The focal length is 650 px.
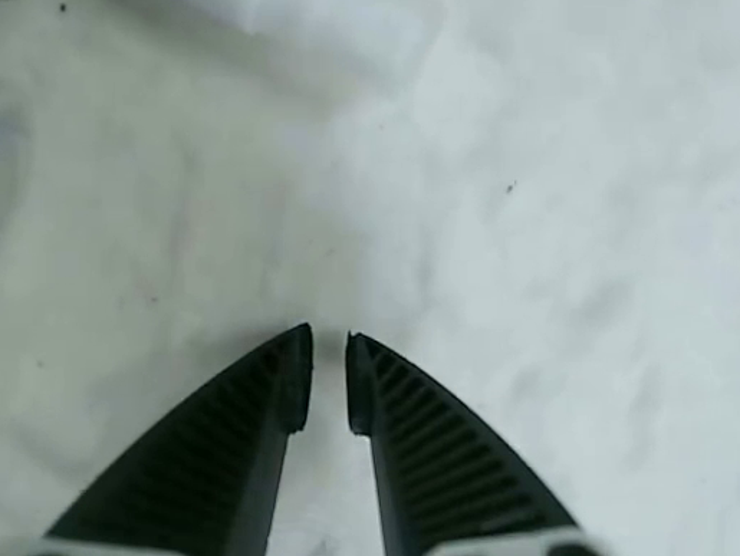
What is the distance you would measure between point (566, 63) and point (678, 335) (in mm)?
71

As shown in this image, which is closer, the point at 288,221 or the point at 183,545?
the point at 183,545

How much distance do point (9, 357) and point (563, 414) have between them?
0.126m

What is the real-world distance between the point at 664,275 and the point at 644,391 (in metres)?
0.029

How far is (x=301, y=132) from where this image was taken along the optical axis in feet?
0.459

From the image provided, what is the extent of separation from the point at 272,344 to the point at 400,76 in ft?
0.207

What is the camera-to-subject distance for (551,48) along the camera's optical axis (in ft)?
0.482

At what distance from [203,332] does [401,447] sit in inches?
2.31

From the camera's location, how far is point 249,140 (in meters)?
0.138

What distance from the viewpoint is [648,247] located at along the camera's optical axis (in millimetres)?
156

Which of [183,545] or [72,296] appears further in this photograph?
[72,296]

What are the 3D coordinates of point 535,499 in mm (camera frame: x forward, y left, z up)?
(92, -23, -31)

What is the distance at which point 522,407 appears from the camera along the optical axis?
157 mm

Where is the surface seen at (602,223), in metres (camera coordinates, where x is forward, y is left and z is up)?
(0.154, -0.055, 0.013)

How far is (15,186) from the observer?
5.13 inches

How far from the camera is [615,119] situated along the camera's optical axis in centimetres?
15.1

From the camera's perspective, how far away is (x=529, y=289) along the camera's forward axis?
0.153m

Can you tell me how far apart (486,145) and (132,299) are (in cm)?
8.5

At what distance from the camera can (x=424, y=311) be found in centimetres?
15.1

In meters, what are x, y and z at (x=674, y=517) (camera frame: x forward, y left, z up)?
(0.165, -0.078, -0.061)
